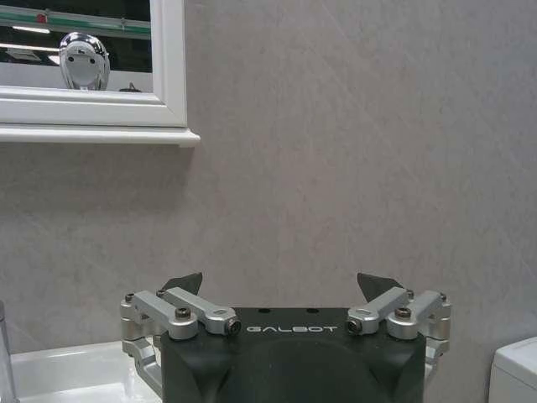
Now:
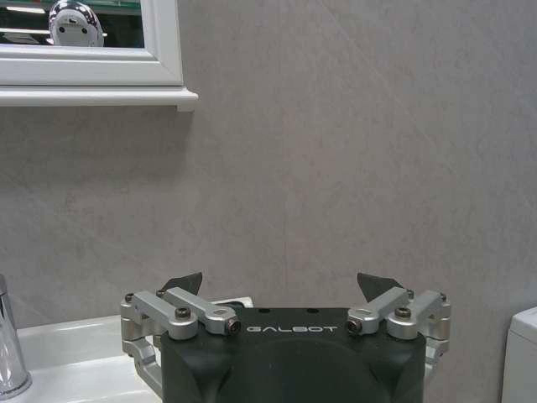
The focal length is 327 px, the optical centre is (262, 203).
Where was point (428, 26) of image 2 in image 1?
[415, 75]
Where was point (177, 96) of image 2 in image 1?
[180, 137]
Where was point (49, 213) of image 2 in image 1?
[50, 241]
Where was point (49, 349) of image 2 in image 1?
[40, 376]
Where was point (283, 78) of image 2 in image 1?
[279, 119]
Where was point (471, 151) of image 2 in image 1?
[455, 190]
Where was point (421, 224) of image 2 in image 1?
[408, 259]
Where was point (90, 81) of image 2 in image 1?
[100, 121]
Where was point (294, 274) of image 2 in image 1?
[285, 305]
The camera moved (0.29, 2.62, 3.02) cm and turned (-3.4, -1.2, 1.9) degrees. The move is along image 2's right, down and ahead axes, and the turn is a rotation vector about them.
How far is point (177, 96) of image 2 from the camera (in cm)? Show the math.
In image 1: (180, 137)
Lens distortion: small
Without the rotation = (180, 137) rotated by (3.4, 1.2, -1.9) degrees = (184, 120)
Disparity in y = 120 − 96 = 24 px
Pixels from centre = 120 − 203 = -83 px
Depth = (focal length × move down − pixels from centre × move ahead) ÷ disparity = (327 × 2.62 − (-83) × 3.02) ÷ 24 = (856.74 − (-250.66)) ÷ 24 = 1107.4 ÷ 24 = 46.1 cm
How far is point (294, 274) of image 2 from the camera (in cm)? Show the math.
In image 1: (285, 305)
Lens distortion: small
Without the rotation = (285, 305) rotated by (3.4, 1.2, -1.9) degrees = (294, 283)
Disparity in y = 283 − 274 = 9 px, too small to triangulate
Depth by eye ≈ 67.4 cm
